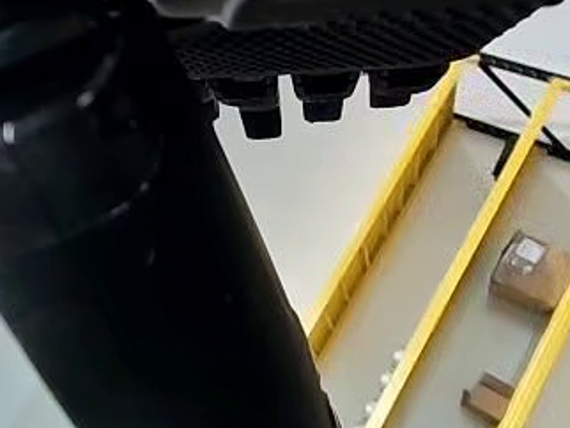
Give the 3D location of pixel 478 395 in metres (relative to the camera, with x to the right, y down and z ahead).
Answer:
(0.622, 0.585, 1.689)

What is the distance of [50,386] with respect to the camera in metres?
0.06

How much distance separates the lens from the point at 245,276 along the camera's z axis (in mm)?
63

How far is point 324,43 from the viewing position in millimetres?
67

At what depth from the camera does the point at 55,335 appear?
0.06 m

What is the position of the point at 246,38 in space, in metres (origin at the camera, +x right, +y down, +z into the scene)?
(-0.005, -0.021, 0.065)

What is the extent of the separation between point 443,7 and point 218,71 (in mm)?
32

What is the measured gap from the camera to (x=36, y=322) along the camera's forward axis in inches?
2.27

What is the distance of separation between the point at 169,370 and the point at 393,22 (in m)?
0.05

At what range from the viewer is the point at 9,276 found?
55 millimetres

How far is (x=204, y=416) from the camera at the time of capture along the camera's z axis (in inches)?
2.54

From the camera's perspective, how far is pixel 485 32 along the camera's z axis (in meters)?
0.07

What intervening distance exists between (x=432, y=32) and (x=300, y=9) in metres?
0.02

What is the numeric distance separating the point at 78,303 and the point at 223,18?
0.03 m

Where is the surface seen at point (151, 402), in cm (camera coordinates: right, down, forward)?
(-1.7, 2.3, 6.3)

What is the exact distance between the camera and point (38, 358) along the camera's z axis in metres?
0.06

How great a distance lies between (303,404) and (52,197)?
42mm
